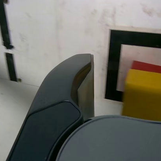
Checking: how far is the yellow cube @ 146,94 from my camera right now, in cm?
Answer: 13.4 centimeters.
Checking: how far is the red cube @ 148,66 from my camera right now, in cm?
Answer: 19.1 centimeters.
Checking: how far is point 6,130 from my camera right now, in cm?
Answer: 38.0 centimeters.
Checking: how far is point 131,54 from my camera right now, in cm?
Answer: 20.1 centimeters.
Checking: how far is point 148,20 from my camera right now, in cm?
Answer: 17.8 centimeters.
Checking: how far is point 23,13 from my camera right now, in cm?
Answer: 23.7 centimeters.
